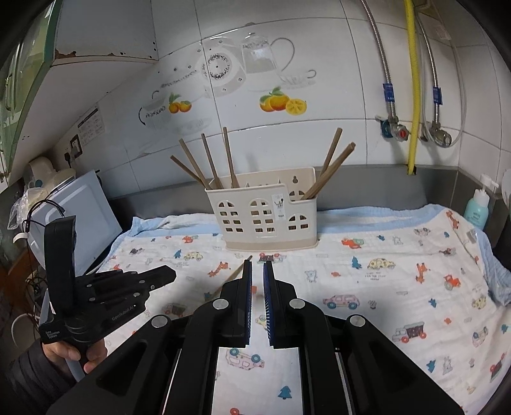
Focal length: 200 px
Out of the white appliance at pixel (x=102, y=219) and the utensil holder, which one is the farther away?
the white appliance
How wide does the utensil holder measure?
186 mm
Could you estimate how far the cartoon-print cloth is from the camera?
248 mm
